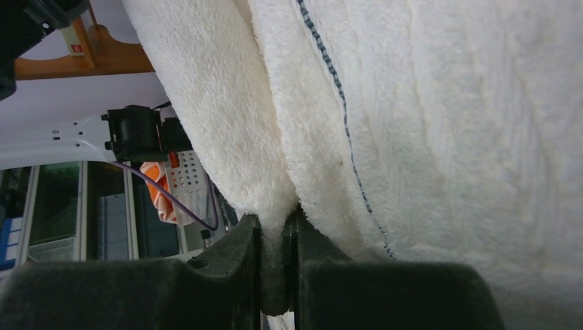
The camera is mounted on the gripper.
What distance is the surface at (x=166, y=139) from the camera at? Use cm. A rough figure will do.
50 centimetres

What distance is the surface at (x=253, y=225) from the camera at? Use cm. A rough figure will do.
10 centimetres

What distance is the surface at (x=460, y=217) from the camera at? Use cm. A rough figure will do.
7 centimetres

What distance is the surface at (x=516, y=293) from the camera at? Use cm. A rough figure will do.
6 centimetres

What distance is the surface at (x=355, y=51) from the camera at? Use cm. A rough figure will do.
8 centimetres

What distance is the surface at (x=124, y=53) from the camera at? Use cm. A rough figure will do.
50 centimetres

